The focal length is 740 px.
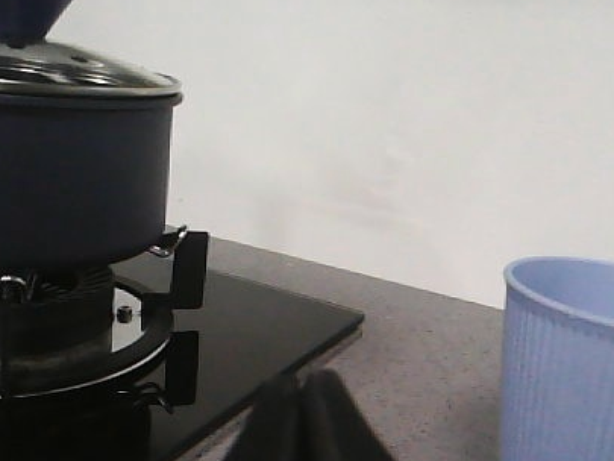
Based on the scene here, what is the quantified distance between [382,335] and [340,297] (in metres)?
0.07

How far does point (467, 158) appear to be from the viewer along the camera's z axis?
1.860 ft

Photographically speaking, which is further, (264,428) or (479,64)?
(479,64)

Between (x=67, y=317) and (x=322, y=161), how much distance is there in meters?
0.29

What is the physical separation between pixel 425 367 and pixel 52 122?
0.847 ft

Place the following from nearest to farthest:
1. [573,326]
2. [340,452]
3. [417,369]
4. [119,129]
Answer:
[340,452], [573,326], [119,129], [417,369]

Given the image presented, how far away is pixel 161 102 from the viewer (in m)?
0.37

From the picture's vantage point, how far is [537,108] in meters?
0.54

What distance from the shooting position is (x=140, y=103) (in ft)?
1.17

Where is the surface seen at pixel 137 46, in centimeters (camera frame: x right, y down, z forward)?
(-15.7, -17.0, 68.6)

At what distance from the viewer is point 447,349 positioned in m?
0.48

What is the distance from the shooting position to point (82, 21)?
27.95 inches

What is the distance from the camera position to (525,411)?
10.53 inches

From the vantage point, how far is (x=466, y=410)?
40.4cm

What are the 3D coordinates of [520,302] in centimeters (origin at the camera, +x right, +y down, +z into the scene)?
(7.6, 2.5, 26.3)

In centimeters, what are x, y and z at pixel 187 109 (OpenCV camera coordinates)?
(-10.9, -10.9, 67.3)

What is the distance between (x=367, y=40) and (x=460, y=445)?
341 mm

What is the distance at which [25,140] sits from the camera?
32.7 cm

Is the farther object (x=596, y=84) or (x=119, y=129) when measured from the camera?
(x=596, y=84)

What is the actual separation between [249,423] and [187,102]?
60.7 cm

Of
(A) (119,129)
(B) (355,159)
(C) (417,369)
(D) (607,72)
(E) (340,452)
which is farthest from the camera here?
(B) (355,159)

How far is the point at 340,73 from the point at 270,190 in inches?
4.67

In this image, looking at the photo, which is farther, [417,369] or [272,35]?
[272,35]
